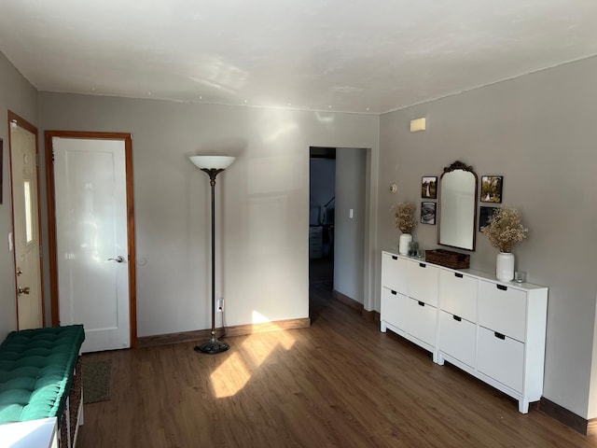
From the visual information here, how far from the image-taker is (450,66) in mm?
3129

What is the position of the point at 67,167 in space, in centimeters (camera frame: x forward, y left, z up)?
(409, 208, 51)

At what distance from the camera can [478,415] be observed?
321 centimetres

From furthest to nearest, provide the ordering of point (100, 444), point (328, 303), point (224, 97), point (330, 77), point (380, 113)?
point (328, 303) → point (380, 113) → point (224, 97) → point (330, 77) → point (100, 444)

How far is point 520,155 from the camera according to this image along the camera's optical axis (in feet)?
11.2

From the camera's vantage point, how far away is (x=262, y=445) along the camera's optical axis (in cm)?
285

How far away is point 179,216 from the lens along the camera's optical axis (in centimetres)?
448

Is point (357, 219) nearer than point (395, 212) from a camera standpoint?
No

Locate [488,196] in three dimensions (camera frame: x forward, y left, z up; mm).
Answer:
(3715, -1550, 225)

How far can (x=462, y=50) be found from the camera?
2.75m

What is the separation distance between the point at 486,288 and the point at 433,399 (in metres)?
0.94

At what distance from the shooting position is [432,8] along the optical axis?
209 cm

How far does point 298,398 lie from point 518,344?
165cm

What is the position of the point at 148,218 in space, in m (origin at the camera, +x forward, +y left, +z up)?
(4.37, 1.44, 0.05)

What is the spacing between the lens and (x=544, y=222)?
3244 mm

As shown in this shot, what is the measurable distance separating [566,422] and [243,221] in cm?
322

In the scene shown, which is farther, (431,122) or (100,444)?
(431,122)

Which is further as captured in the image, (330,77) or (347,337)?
(347,337)

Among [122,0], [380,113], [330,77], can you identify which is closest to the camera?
[122,0]

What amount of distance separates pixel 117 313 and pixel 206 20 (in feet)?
10.2

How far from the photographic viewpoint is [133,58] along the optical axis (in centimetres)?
293

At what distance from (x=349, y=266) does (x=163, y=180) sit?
2736mm

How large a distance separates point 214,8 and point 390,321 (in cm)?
364
